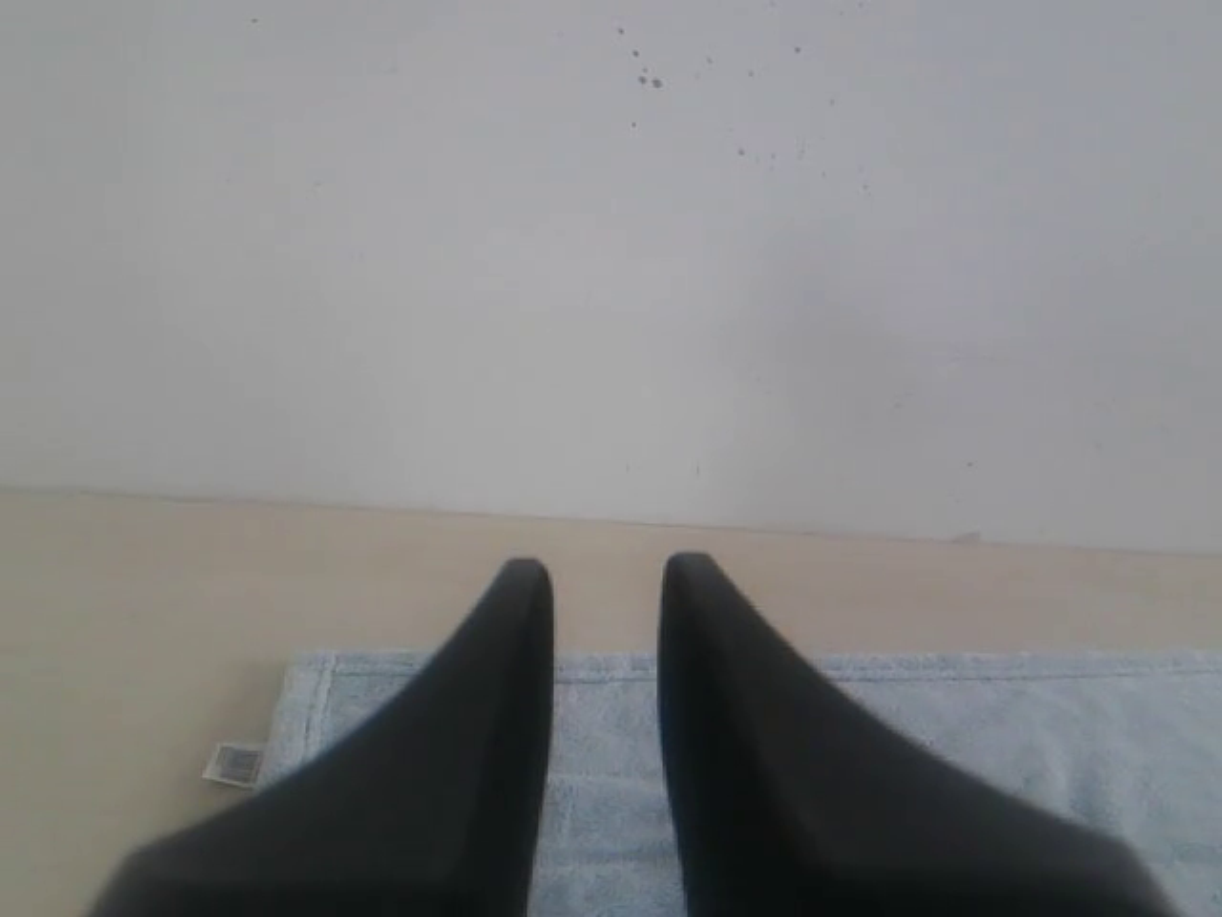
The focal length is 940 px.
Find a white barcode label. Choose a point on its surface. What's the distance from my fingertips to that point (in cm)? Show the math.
Where the fingertips would meet: at (620, 666), depth ≈ 12.0 cm
White barcode label: at (235, 763), depth ≈ 41.9 cm
Ahead = object depth − fingertip depth = 41.9 − 12.0 = 29.9 cm
Right of the fingertips ≈ -16.6 cm
Down from the fingertips ≈ 12.1 cm
Distance = √(ahead² + right² + down²) = √(29.9² + (-16.6)² + 12.1²) = 36.3 cm
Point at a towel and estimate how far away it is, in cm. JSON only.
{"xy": [1100, 736], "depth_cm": 48.9}
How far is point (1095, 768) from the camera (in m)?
0.465
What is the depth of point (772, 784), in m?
0.066
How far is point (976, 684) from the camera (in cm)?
52.3
